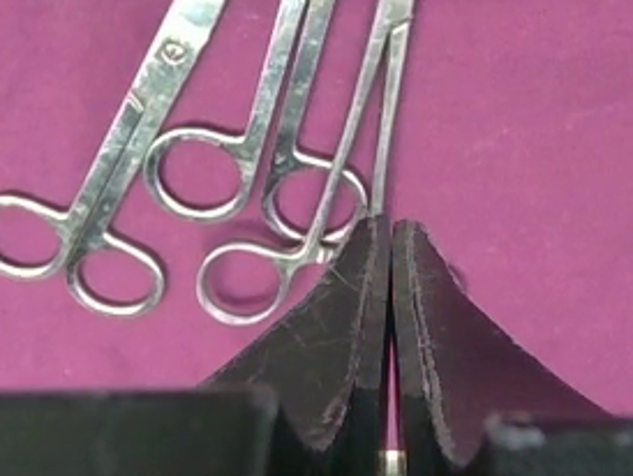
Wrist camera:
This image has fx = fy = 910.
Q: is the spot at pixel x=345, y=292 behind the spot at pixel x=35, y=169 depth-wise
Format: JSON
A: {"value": false}
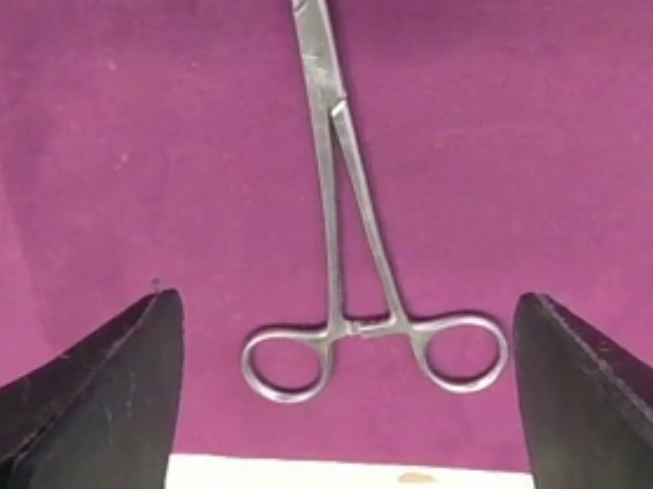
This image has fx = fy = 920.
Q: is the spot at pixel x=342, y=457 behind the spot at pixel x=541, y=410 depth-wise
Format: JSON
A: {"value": true}
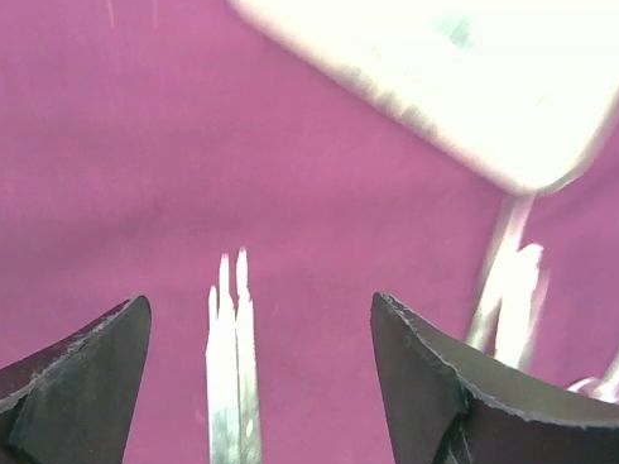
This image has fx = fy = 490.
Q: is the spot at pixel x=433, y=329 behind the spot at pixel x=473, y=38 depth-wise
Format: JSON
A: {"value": false}
